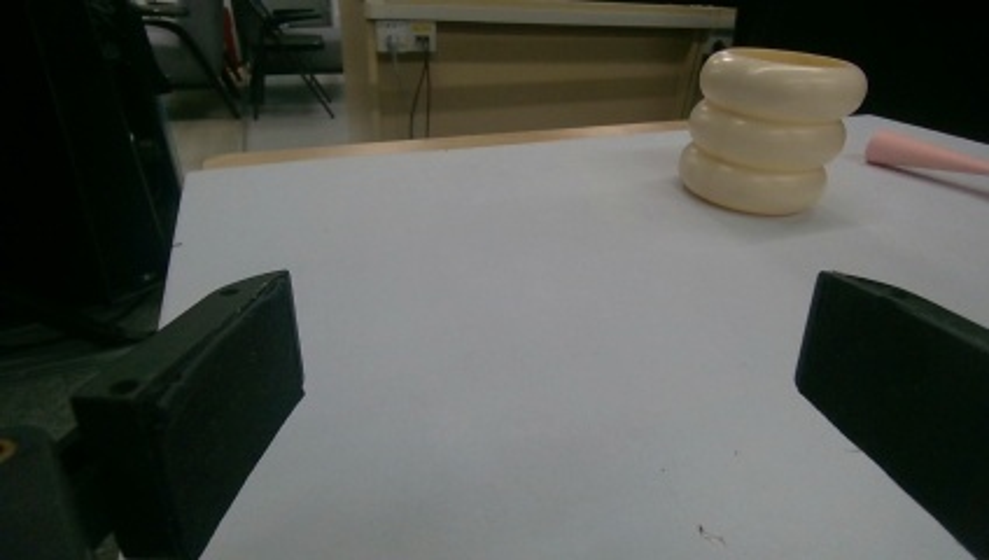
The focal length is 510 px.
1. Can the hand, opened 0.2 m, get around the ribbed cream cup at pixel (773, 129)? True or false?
True
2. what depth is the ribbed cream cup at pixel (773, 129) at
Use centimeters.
32.9 cm
